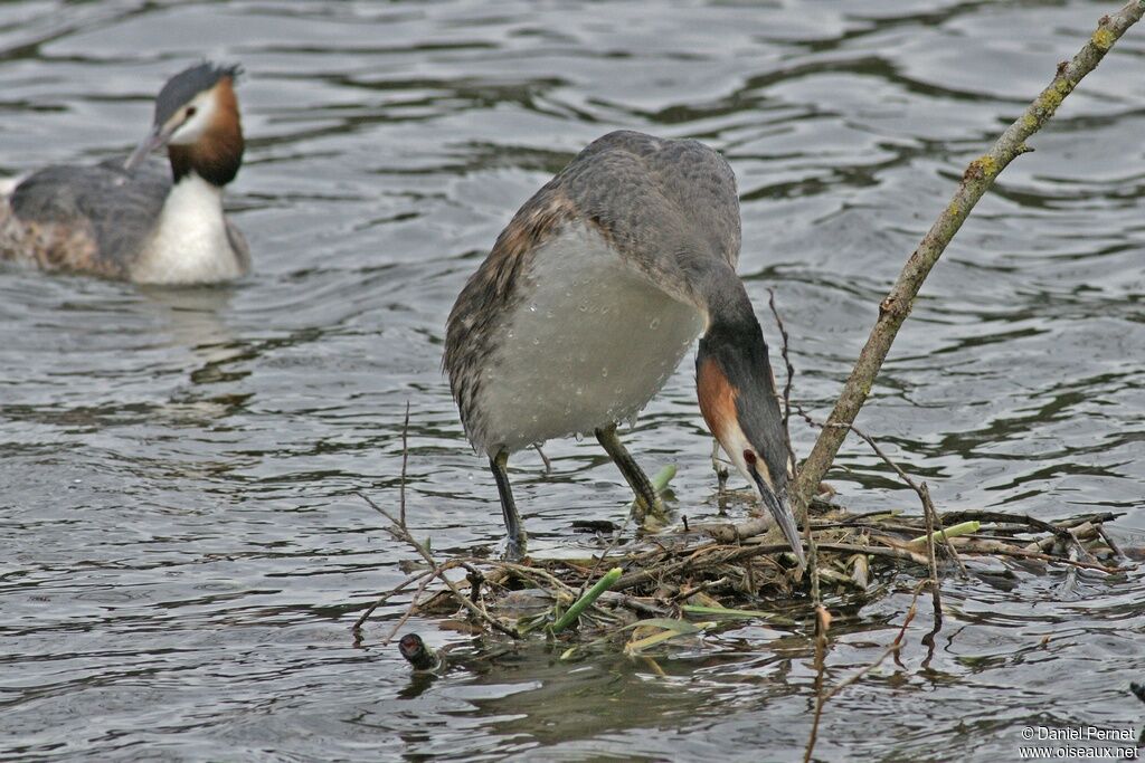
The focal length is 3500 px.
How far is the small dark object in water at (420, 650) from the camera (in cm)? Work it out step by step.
Edge pixels: (402, 636), (434, 669)
True size ≈ 14.6 cm
Apparent size = sqrt((434 - 402)^2 + (669 - 636)^2) = 46 px
Distance = focal length * true size / apparent size = 3500 * 14.6 / 46 = 1110.9 cm
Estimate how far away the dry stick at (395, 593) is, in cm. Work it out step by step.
Edge pixels: (351, 627), (428, 571)
True size ≈ 32.0 cm
Apparent size = sqrt((428 - 351)^2 + (627 - 571)^2) = 95 px
Distance = focal length * true size / apparent size = 3500 * 32.0 / 95 = 1178.9 cm
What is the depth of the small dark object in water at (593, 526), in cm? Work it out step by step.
Edge pixels: (571, 526), (615, 526)
True size ≈ 18.5 cm
Apparent size = 615 - 571 = 44 px
Distance = focal length * true size / apparent size = 3500 * 18.5 / 44 = 1471.6 cm
